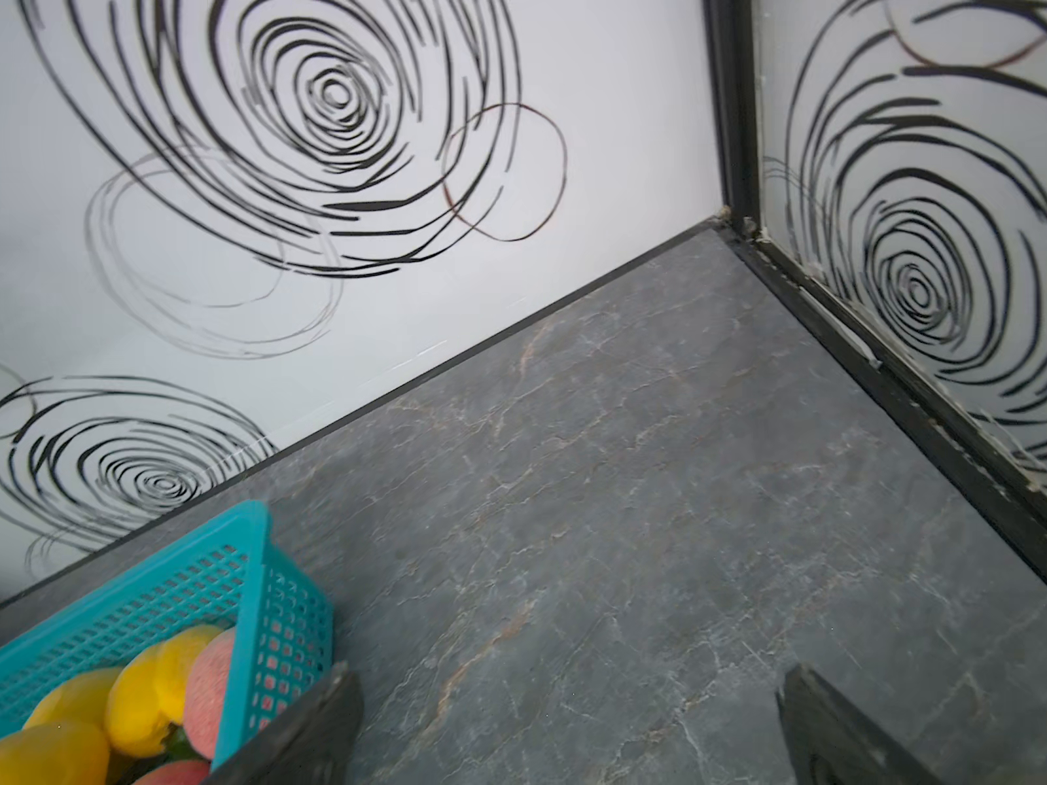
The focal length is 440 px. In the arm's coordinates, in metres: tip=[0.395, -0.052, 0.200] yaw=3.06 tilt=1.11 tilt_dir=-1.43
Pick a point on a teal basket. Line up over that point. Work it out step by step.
Teal basket: pixel (220, 579)
Spot straight below the gripper: (715, 686)
Gap right in the image ≈ -0.354 m
Gap up in the image ≈ 0.063 m
Image right, in the arm's axes = (cos(yaw), sin(yaw)) = (cos(3.06), sin(3.06)) = (-0.997, 0.082)
Image up, in the arm's axes = (-sin(yaw), cos(yaw)) = (-0.082, -0.997)
Move = gap right × image right + gap up × image up = -0.354 × (-0.997, 0.082) + 0.063 × (-0.082, -0.997) = (0.348, -0.092) m
New position = tip + move = (0.395, -0.052) + (0.348, -0.092) = (0.743, -0.144) m
Distance to move = √(0.348² + (-0.092)²) = 0.360 m
Lined up already (within 0.02 m)? 0.360 ≥ 0.02, so no
